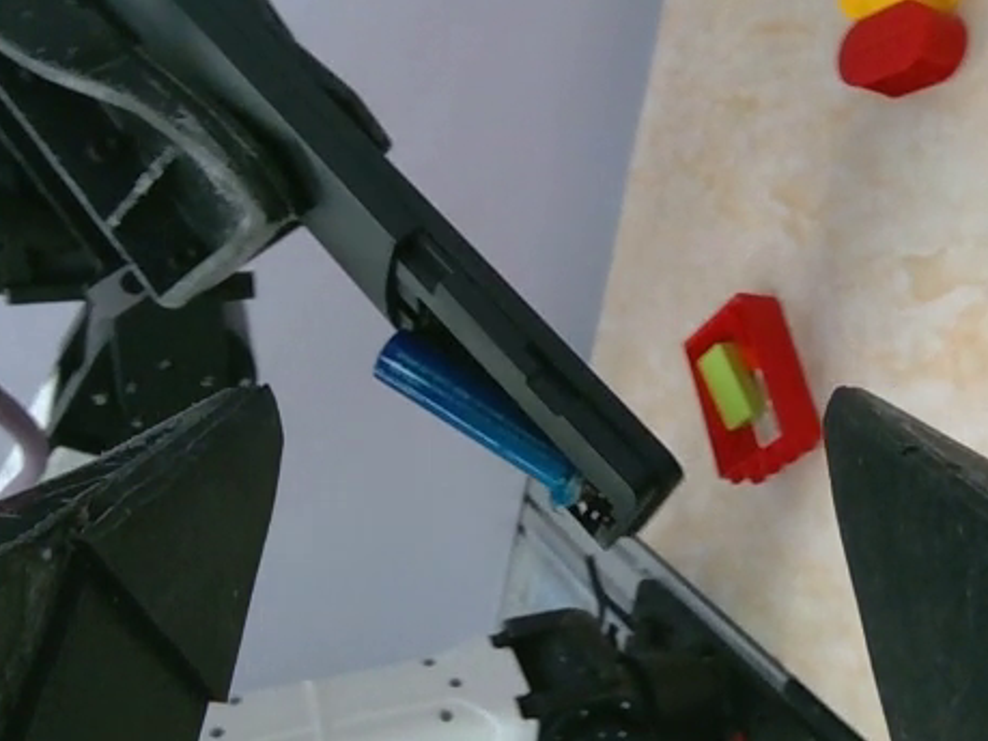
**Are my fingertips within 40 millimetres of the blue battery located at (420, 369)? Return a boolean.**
true

